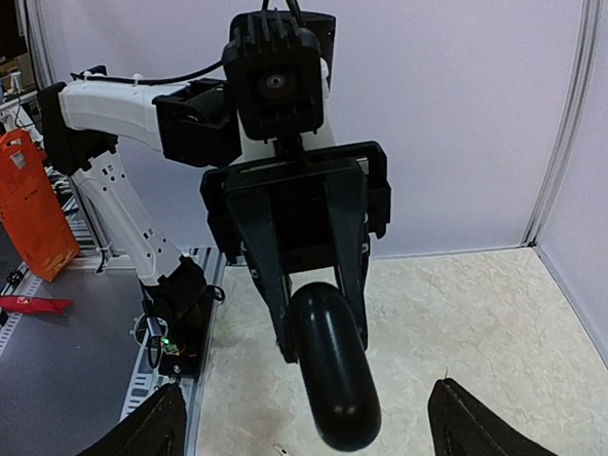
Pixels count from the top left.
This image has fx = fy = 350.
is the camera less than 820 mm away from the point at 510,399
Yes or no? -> Yes.
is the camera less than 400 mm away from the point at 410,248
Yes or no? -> No.
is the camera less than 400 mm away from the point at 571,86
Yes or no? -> No.
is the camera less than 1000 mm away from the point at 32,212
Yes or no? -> Yes.
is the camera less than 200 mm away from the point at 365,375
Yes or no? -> Yes.
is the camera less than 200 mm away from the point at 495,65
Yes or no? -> No.
